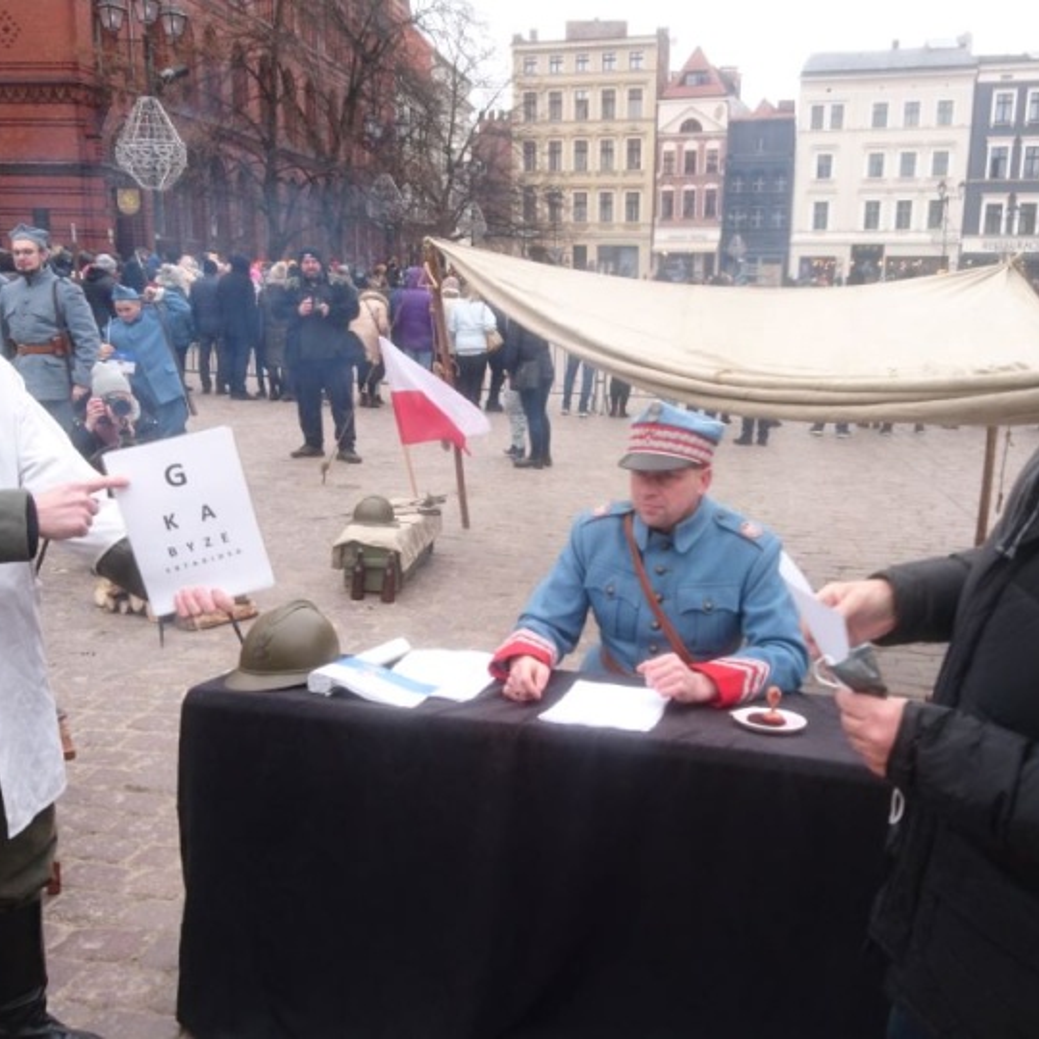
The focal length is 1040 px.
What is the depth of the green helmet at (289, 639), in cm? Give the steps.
Endpoints: (240, 645), (340, 645)
Actual size ≈ 27.2 cm
Size in the image = 340 - 240 = 100 px
Distance = focal length × actual size / size in the image = 1040 × 27.2 / 100 = 282.9 cm
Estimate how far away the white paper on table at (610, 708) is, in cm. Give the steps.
Endpoints: (548, 707), (662, 719)
Actual size ≈ 29.4 cm
Size in the image = √((662 - 548)² + (719 - 707)²) = 115 px
Distance = focal length × actual size / size in the image = 1040 × 29.4 / 115 = 265.9 cm
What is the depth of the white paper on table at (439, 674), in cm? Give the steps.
Endpoints: (394, 671), (493, 677)
Actual size ≈ 28.6 cm
Size in the image = √((493 - 394)² + (677 - 671)²) = 99 px
Distance = focal length × actual size / size in the image = 1040 × 28.6 / 99 = 300.4 cm
